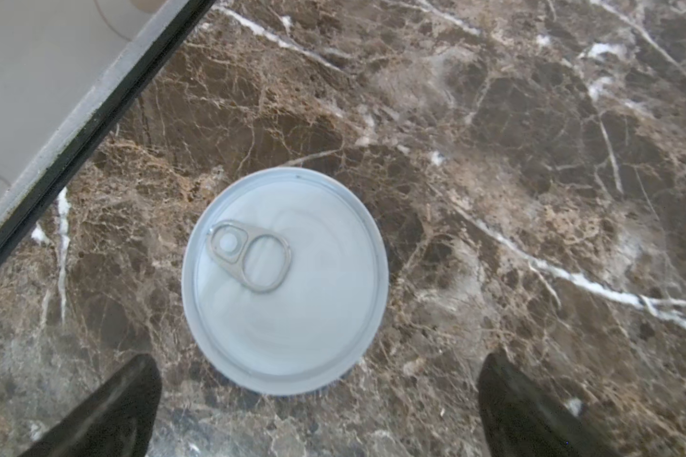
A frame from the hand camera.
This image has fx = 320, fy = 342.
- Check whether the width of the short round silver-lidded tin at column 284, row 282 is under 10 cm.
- yes
